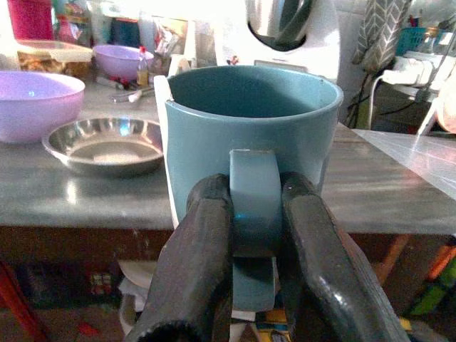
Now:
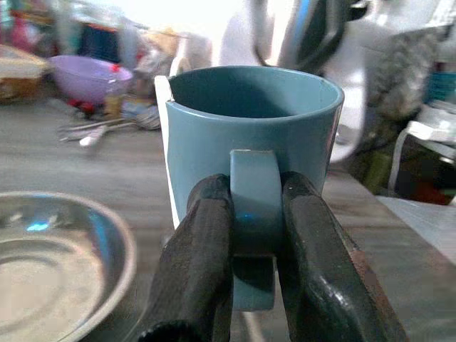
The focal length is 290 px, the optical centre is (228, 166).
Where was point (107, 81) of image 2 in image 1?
[137, 60]
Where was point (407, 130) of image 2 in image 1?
[380, 77]
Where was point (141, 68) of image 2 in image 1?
[160, 50]
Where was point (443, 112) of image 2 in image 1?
[413, 61]
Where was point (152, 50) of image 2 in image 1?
[167, 34]
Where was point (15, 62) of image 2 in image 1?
[74, 50]
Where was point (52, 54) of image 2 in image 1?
[90, 44]
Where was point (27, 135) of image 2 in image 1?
[91, 99]
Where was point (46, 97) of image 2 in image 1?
[94, 77]
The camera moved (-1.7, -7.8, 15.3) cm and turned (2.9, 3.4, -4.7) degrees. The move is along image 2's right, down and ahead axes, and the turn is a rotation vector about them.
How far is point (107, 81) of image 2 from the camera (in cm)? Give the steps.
Match in image 1: (137, 60)
Lens distortion: small
With the camera's turn undone = (137, 60) rotated by (-2.9, -3.4, 4.7) degrees = (128, 67)
Parallax in x = 128 - 107 = 21 px
Pixels from centre = 128 - 228 = -100 px
Depth = (focal length × move right - pixels from centre × move ahead) / parallax = (290 × (-1.7) - (-100) × 15.3) / 21 = (-493 - (-1530)) / 21 = 1037 / 21 = 49.4 cm
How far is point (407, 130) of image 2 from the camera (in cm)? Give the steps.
Match in image 1: (380, 77)
Lens distortion: small
With the camera's turn undone = (380, 77) rotated by (-2.9, -3.4, 4.7) degrees = (363, 107)
Parallax in x = 363 - 407 = -44 px
Pixels from centre = 363 - 228 = 135 px
Depth = (focal length × move right - pixels from centre × move ahead) / parallax = (290 × (-1.7) - 135 × 15.3) / (-44) = (-493 - 2065.5) / (-44) = -2558.5 / (-44) = 58.1 cm
